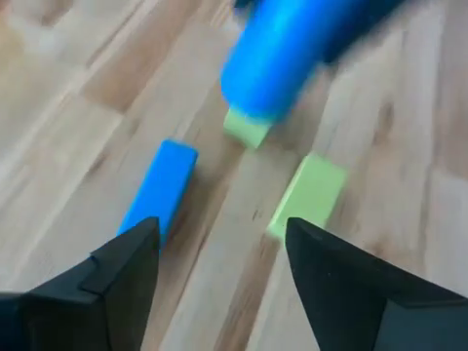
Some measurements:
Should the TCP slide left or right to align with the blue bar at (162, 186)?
left
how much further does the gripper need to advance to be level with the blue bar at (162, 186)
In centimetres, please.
8.2 cm
